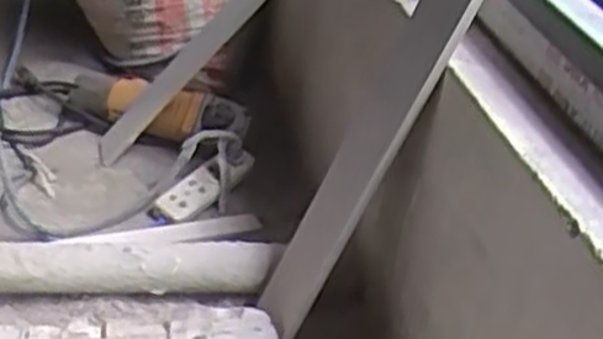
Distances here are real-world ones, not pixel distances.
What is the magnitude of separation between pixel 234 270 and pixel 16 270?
208 millimetres

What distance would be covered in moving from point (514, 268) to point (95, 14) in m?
0.731

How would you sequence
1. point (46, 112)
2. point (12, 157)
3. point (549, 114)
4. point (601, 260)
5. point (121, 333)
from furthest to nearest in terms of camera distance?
point (46, 112) > point (12, 157) > point (121, 333) > point (549, 114) > point (601, 260)

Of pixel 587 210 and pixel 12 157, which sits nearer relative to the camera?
pixel 587 210

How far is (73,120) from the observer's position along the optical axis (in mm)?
1113

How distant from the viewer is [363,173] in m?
0.821

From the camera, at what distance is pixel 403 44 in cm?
81.3

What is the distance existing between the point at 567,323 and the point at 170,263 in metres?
0.404

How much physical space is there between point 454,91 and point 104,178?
1.631ft

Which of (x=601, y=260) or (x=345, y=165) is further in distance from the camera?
(x=345, y=165)

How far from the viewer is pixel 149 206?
996 mm

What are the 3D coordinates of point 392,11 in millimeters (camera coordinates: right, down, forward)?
(77, -134, 794)

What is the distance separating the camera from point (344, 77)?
36.11 inches

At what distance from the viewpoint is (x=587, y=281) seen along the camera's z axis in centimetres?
53.8

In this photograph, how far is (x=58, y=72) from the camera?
118.7 centimetres

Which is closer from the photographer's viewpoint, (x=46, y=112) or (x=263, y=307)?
(x=263, y=307)

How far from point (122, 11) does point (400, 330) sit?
22.57 inches

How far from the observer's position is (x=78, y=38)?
1298mm

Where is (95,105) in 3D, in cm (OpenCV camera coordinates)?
(-25.5, -8.0, 110.0)

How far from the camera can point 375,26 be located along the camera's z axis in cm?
82.5

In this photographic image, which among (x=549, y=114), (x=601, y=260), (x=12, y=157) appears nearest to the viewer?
(x=601, y=260)

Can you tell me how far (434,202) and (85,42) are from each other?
0.742 metres

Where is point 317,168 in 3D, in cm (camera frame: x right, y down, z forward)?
(1.8, -0.1, 104.6)
